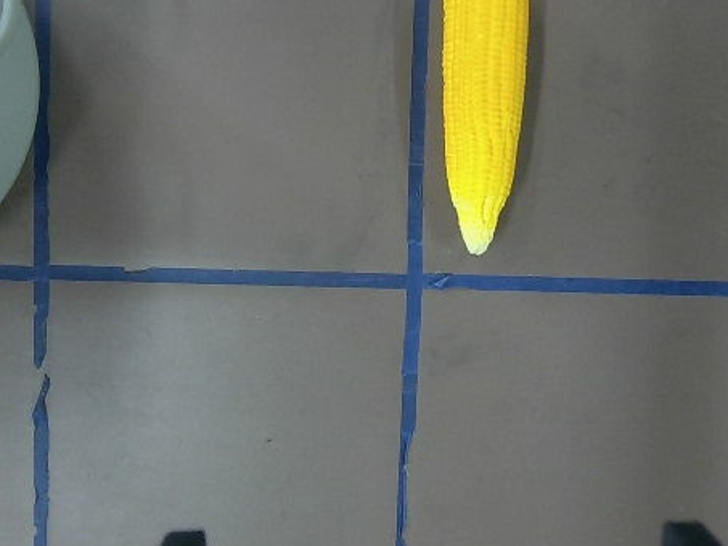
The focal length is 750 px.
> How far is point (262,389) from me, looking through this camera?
19.5 inches
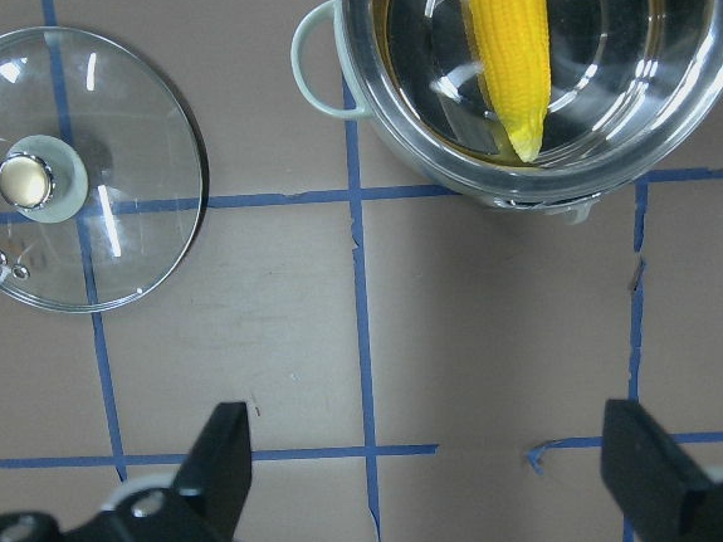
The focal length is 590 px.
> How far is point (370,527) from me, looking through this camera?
22.3 inches
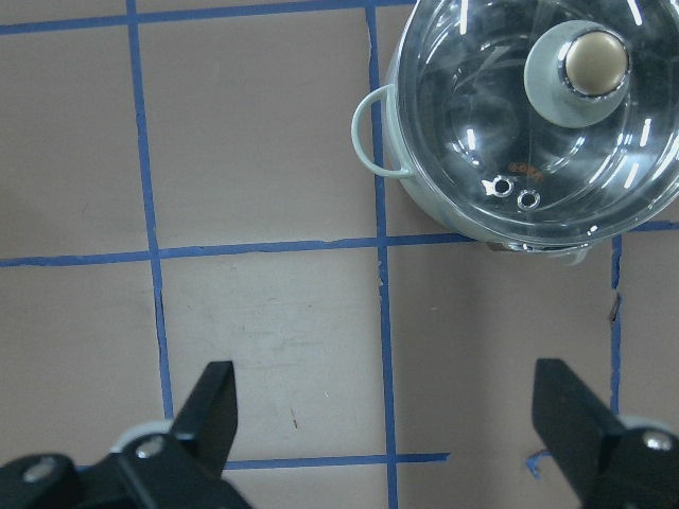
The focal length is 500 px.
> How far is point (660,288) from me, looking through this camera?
20.3 inches
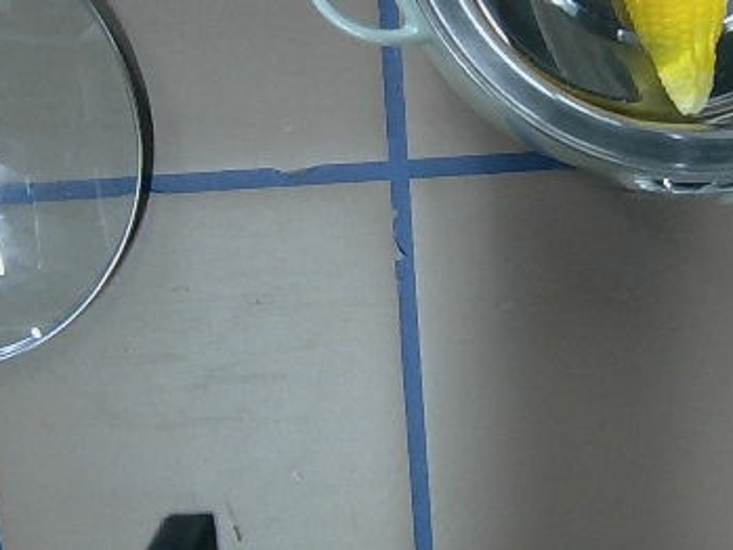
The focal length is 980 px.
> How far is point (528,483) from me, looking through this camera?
20.8 inches
